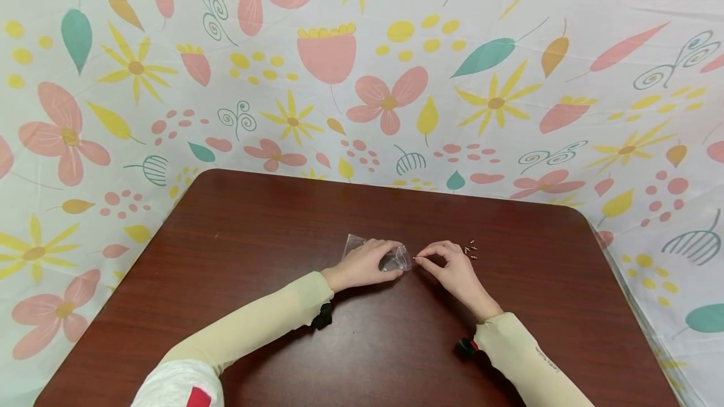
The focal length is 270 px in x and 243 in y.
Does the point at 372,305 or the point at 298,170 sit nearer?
the point at 372,305

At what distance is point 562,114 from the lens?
42.1cm

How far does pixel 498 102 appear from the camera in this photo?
0.433 meters

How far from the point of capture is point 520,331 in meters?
0.395

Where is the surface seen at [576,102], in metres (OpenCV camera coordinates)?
(0.333, -0.167, 0.398)

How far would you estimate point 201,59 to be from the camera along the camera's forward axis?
475mm

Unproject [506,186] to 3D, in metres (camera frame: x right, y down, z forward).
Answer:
(0.363, -0.045, 0.632)

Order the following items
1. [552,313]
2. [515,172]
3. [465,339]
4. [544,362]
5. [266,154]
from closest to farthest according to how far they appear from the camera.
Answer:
[544,362] < [465,339] < [552,313] < [515,172] < [266,154]

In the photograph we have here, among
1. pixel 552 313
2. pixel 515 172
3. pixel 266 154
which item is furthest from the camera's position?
pixel 266 154

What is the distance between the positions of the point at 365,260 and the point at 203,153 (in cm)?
51.8

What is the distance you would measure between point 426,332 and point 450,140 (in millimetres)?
405

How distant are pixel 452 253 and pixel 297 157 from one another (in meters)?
0.415

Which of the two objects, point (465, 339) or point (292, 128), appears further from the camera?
point (292, 128)

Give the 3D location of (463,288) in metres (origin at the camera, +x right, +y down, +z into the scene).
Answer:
(0.182, 0.153, 0.437)

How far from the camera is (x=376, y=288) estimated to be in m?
0.534

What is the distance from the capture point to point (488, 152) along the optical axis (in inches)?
20.87

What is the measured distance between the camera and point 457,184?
65.5cm

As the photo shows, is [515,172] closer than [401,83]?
No

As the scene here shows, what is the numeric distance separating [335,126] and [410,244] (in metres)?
0.320

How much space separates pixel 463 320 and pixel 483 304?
97mm

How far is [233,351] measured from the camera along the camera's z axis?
345 mm

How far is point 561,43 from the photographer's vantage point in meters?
0.343

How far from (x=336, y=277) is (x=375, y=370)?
18.2cm
